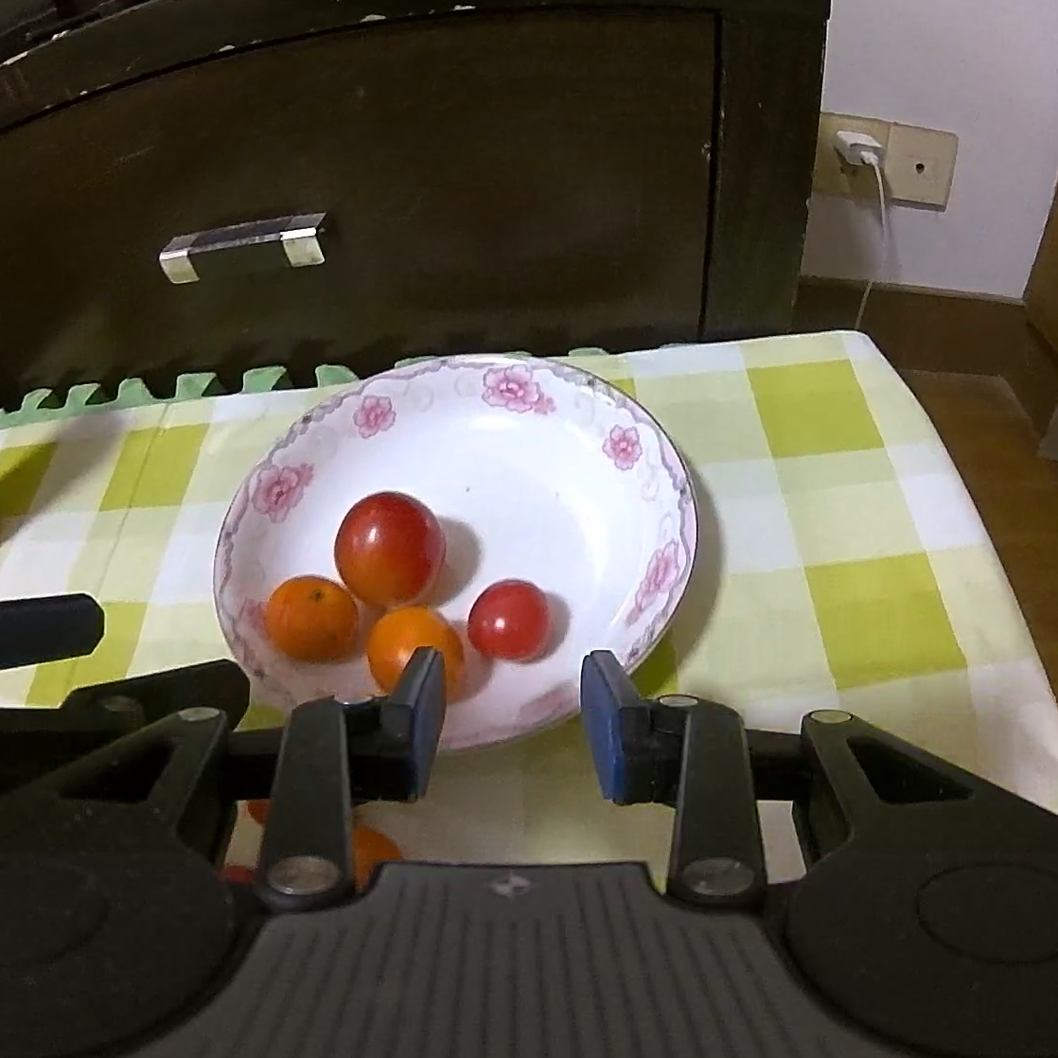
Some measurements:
How wide should I open the fingers to get around the small tomato @ (509, 620), in mm? Roughly is fine. Answer: 30
which one closer to camera, the flowered bowl or the small tomato @ (509, 620)? Answer: small tomato
What would you say the width of the large tomato @ (391, 547) is, in mm? Roughly is fine. Answer: 41
Straight-line distance, the small tomato @ (509, 620) to the desk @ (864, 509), in mm? Roughly is fine. Answer: 160
